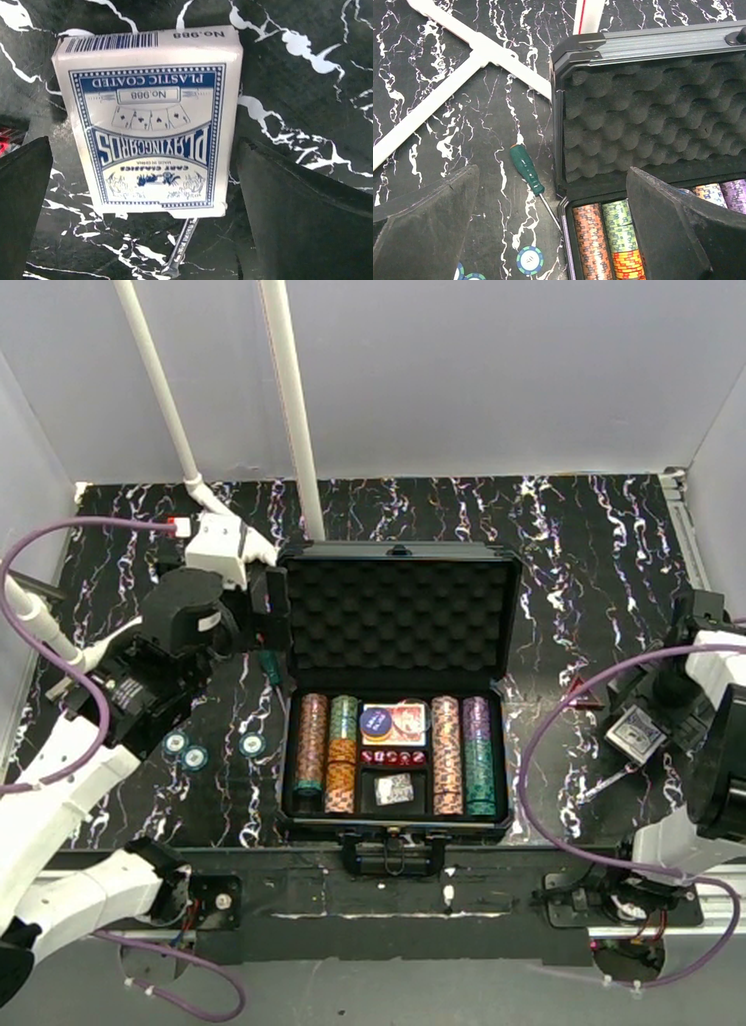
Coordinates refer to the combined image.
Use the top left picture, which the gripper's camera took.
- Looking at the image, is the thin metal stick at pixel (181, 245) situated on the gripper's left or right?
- Right.
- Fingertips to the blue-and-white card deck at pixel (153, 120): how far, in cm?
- ~2.4 centimetres.
